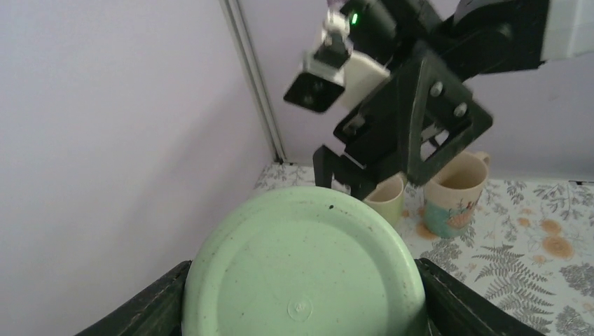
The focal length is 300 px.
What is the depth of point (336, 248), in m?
0.078
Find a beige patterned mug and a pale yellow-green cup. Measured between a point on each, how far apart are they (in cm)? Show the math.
Beige patterned mug: pixel (452, 209), depth: about 47.7 cm
Pale yellow-green cup: pixel (390, 202), depth: about 50.2 cm
Offset across the image: about 9.2 cm
Depth offset = 50.2 - 47.7 = 2.5 cm
Distance = sqrt(offset across the image^2 + depth offset^2) = sqrt(9.2^2 + 2.5^2) = 9.5 cm
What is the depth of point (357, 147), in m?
0.276
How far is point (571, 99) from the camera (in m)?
0.530
